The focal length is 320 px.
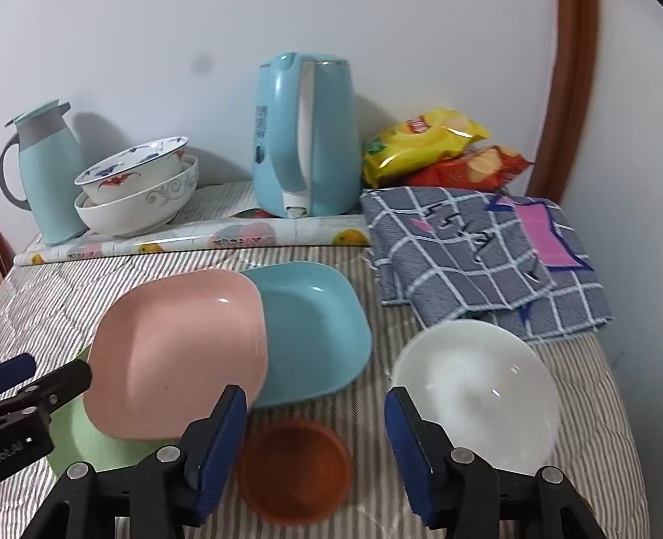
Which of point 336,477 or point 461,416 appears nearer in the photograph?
point 336,477

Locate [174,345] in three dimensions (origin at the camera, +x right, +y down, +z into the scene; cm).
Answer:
(-12.2, 5.7, 22.3)

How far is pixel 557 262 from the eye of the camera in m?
0.294

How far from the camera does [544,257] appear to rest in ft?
0.970

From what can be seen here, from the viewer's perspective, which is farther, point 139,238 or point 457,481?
point 139,238

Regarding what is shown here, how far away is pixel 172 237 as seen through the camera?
0.354m

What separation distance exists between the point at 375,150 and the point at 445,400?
0.323 meters

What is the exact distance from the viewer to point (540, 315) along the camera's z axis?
0.277m

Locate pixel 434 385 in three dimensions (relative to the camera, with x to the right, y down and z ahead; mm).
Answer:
(75, 81, 210)

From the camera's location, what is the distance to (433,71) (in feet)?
1.348

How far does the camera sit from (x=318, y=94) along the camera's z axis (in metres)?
0.311

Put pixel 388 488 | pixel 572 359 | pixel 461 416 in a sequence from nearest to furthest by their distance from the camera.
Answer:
pixel 388 488 < pixel 461 416 < pixel 572 359

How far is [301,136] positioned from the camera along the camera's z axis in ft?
1.068

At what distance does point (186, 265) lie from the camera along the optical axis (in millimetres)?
348

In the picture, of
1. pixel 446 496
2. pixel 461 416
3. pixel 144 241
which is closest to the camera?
pixel 446 496

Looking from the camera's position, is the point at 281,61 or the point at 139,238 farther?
the point at 139,238

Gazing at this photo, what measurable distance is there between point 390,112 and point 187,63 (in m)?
0.323

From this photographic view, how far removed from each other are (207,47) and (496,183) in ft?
1.431

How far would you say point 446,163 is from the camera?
1.245 feet

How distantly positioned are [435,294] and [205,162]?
43.4 cm

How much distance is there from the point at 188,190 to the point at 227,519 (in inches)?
15.08

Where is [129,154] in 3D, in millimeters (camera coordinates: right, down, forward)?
(-329, -203, 432)

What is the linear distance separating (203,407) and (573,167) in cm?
63.5
